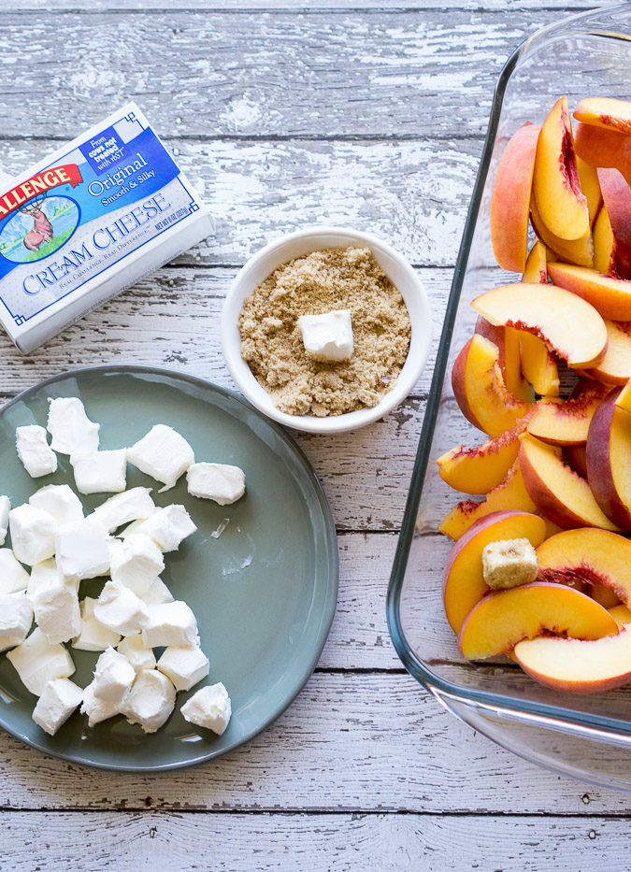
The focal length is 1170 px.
distance camera the small white bowl
(in centimeters) Digits only. Answer: 58.3
distance camera the brown sugar
(in centimeters) Digits only. Answer: 57.8
distance camera the spot at [473, 593]
(in centimeters) Digits only. Answer: 53.3
distance camera the sliced peach in dish located at [531, 619]
(in centimeters) Digits only. Answer: 51.8
